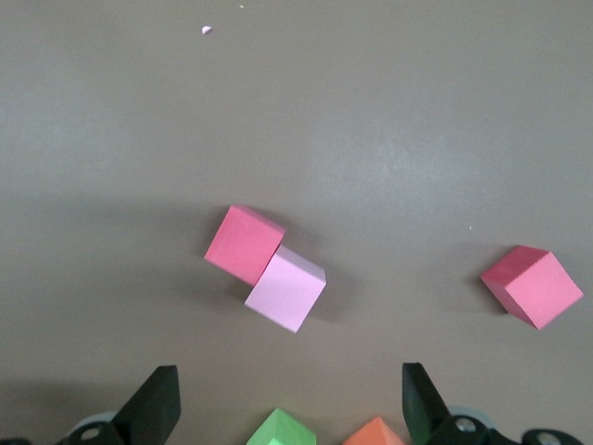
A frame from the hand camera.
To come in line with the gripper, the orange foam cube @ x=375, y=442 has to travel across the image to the left.
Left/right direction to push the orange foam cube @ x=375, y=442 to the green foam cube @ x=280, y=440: left.
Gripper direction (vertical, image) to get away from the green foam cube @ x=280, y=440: up.
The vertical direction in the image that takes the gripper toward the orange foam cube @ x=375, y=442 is down.
